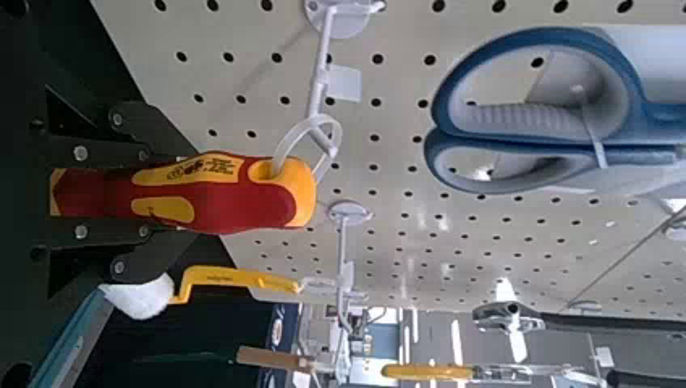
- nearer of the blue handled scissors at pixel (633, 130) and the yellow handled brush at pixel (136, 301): blue handled scissors
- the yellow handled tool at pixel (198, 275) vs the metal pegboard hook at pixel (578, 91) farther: yellow handled tool
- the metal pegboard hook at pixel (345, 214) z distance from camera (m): 0.31
